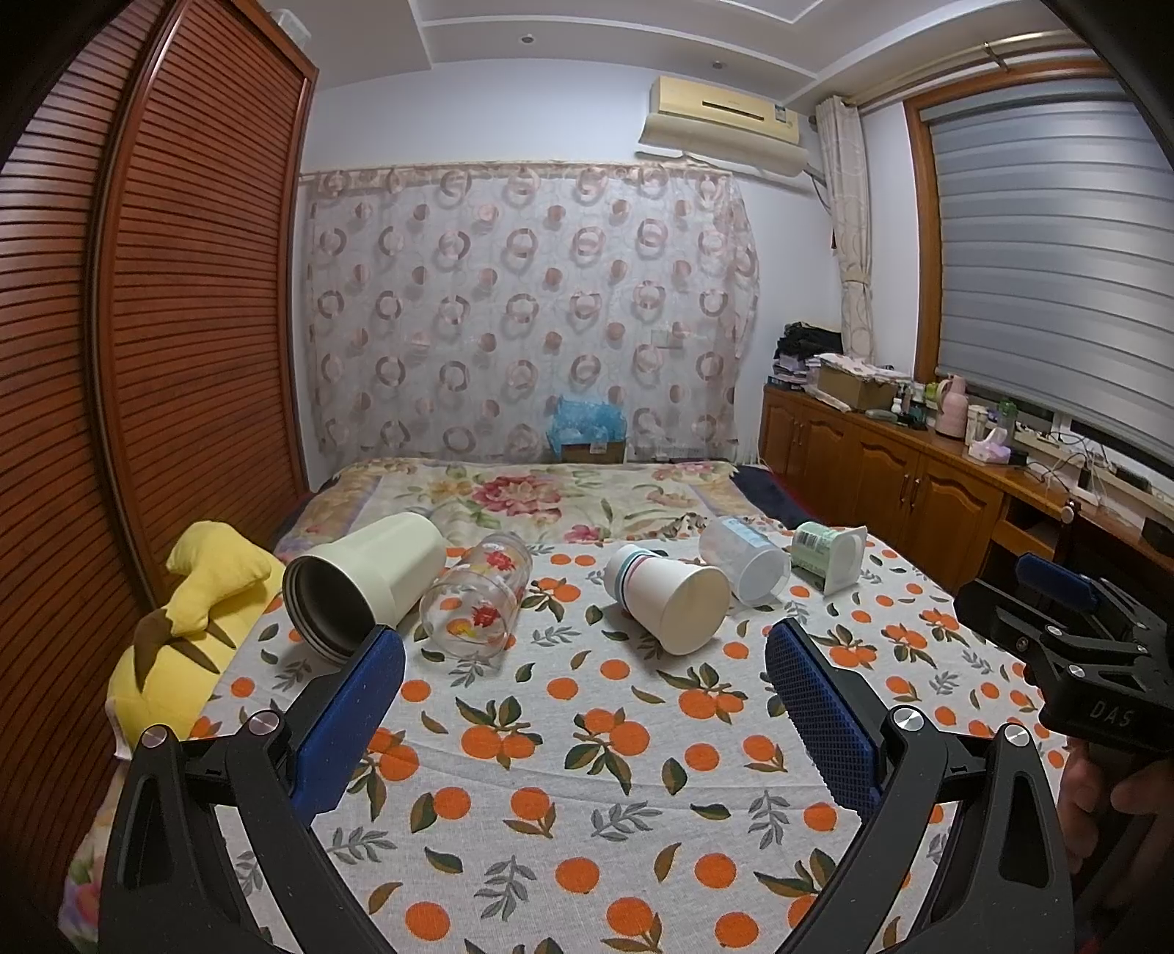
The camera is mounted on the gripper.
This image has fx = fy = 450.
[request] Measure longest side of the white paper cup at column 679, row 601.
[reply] 10.0 cm
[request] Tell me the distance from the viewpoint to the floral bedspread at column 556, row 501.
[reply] 129.8 cm
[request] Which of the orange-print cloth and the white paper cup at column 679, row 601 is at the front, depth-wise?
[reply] The orange-print cloth
